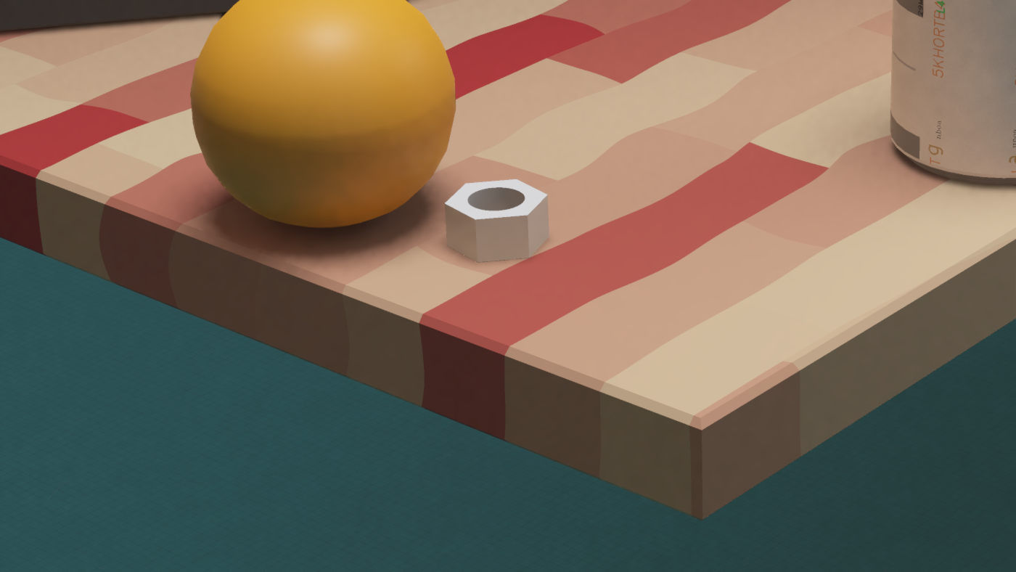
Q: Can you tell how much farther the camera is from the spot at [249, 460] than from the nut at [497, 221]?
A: around 1.52 metres
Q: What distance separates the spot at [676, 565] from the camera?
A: around 2.14 metres
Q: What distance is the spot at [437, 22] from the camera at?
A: around 0.98 metres
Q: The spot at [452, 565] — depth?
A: around 2.15 metres
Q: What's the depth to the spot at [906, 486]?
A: around 2.23 metres
